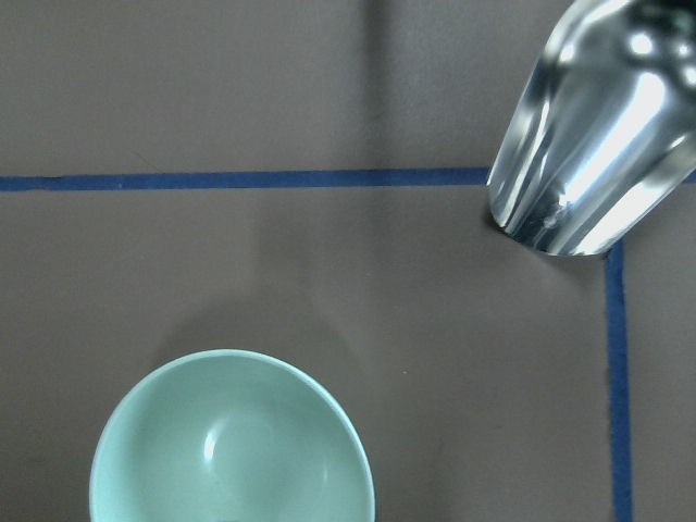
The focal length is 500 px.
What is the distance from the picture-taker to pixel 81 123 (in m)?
0.319

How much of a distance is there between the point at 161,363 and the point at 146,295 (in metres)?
0.042

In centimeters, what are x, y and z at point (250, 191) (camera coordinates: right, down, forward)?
(-5.9, -4.0, 30.1)

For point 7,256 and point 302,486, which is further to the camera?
point 7,256

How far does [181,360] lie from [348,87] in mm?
180

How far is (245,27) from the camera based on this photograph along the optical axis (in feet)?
1.016

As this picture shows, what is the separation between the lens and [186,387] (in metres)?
0.263

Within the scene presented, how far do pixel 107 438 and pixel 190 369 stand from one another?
0.052 m

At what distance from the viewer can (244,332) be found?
29.6 centimetres

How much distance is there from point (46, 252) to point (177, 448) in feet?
0.492

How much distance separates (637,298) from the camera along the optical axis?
26.8 cm

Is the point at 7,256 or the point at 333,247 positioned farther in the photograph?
the point at 7,256

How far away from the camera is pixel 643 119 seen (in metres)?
0.252

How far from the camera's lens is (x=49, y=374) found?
1.017ft

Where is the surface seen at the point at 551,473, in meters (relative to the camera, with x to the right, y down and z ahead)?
(0.108, 0.114, 0.267)

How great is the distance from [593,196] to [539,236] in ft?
0.107

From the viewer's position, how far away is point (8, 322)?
31.6 cm

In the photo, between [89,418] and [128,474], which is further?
[89,418]

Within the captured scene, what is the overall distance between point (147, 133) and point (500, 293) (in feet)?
0.766

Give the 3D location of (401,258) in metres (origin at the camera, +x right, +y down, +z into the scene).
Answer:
(0.030, -0.001, 0.287)

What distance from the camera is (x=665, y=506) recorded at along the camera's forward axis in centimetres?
25.9
